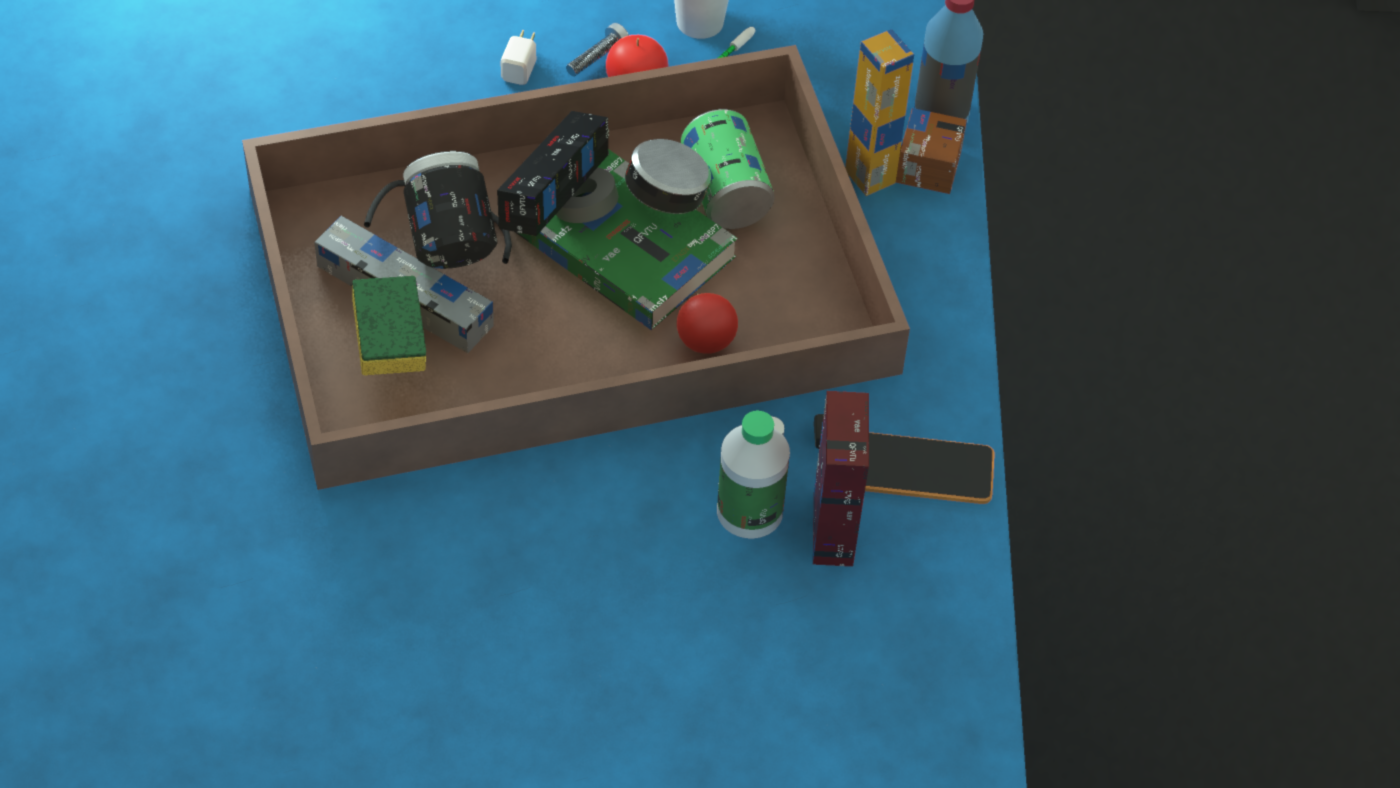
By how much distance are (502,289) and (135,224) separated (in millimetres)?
395

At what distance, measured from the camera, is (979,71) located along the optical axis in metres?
3.77

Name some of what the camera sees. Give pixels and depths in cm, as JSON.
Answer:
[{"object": "box", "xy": [840, 478], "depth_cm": 242.3}, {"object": "sponge", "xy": [389, 325], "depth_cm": 260.1}]

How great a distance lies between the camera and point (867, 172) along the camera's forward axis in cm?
279.6

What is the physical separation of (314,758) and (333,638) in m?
0.13

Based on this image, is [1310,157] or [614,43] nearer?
[614,43]

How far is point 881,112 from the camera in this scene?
272.3cm

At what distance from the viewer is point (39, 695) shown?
2.42 m

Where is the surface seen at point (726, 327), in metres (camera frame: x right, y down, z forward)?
(0.027, -0.067, 2.646)

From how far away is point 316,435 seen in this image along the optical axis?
99.14 inches

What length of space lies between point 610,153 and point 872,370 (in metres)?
0.38

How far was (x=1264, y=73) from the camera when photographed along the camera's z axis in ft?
12.45

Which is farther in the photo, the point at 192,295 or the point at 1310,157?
the point at 1310,157

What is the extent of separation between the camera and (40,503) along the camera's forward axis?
100.37 inches

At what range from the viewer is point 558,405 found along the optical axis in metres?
2.57

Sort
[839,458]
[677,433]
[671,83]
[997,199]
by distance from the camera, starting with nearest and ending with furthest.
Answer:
[839,458], [677,433], [671,83], [997,199]

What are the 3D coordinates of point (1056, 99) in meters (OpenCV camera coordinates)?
(0.506, -0.418, 3.748)

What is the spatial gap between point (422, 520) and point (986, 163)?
137.3cm
